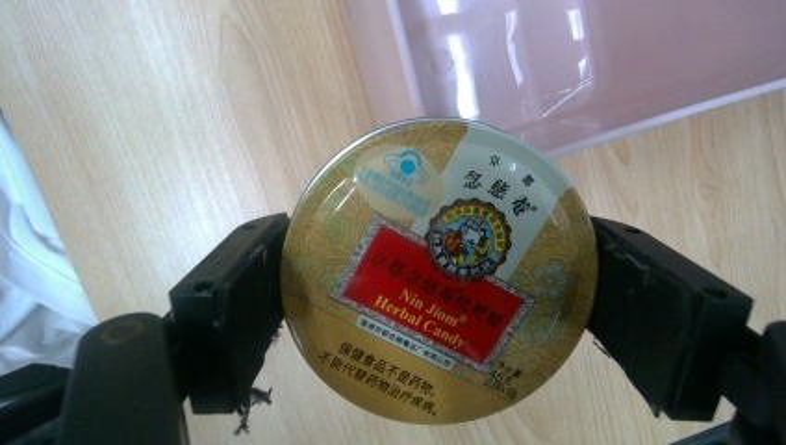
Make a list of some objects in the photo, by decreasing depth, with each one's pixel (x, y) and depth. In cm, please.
white cloth: [45, 310]; 28.4 cm
pink plastic bin: [560, 76]; 25.3 cm

